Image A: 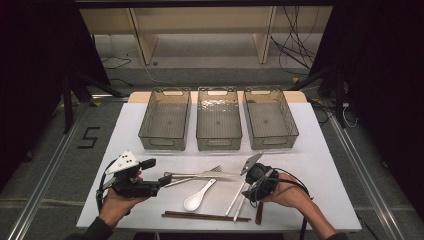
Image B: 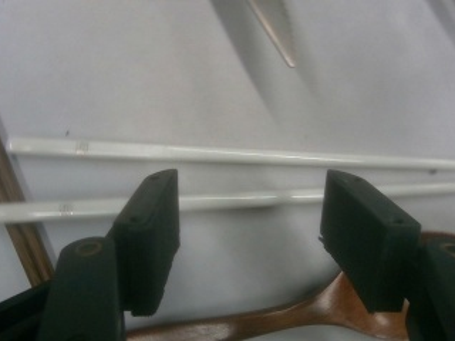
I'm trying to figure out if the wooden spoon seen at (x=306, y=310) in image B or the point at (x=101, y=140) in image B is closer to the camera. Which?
wooden spoon seen at (x=306, y=310) in image B

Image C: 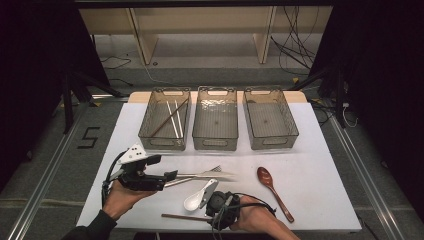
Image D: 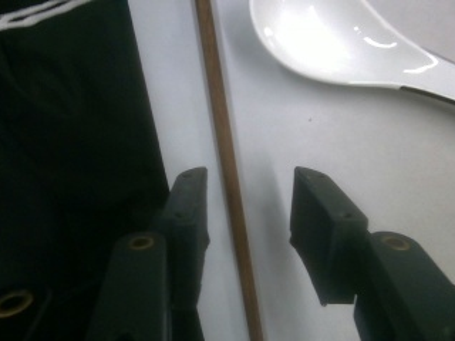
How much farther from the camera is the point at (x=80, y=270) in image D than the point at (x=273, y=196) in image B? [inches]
1.0

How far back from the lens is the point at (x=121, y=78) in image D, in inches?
7.1

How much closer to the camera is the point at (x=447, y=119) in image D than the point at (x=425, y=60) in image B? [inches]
0.8

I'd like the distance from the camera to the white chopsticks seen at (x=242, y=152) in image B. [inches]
5.4

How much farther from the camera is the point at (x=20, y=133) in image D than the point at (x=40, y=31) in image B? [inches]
1.3

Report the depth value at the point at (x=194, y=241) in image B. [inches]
5.3

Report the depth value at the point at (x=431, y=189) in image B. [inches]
5.6

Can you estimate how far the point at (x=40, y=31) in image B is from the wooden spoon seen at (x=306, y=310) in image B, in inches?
6.3

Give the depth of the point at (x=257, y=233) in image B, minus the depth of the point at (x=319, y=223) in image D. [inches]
2.2

